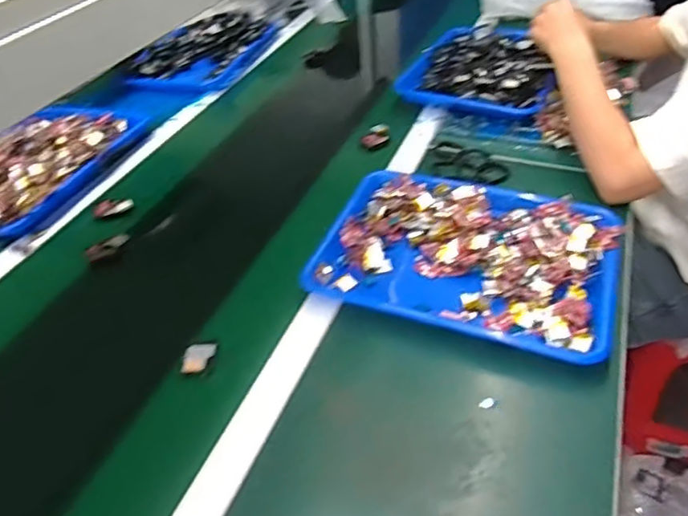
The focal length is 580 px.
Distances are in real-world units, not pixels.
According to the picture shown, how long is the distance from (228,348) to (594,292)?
0.398 metres

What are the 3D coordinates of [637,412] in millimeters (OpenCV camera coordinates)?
(562, 293, 1154)

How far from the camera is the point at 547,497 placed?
1.866 feet

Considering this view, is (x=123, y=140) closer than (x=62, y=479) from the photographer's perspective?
No

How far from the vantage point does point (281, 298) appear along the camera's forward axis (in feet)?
2.313

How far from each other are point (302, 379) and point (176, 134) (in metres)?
0.609

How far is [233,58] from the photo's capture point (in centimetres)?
119.7

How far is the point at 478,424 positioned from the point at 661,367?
2.296 ft

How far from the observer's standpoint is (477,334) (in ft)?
1.986

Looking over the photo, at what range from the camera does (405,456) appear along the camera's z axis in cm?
57.6

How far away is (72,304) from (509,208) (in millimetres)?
572

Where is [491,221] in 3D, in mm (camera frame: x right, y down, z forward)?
(189, -49, 744)

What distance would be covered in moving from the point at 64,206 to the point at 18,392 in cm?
29.1

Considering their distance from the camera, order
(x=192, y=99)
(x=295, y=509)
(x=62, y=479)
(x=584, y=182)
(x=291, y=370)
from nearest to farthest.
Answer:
(x=295, y=509)
(x=291, y=370)
(x=62, y=479)
(x=584, y=182)
(x=192, y=99)

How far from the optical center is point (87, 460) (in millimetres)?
734

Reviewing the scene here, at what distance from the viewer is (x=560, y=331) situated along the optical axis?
1.971 ft

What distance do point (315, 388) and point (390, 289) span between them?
146 millimetres

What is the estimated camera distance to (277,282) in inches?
28.45

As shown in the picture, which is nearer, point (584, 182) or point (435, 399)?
point (435, 399)

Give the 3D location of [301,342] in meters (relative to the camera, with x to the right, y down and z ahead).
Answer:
(-0.044, 0.086, 0.626)

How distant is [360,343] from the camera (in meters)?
0.633

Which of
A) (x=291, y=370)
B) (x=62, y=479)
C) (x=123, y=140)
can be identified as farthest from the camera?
(x=123, y=140)

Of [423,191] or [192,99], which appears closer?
[423,191]
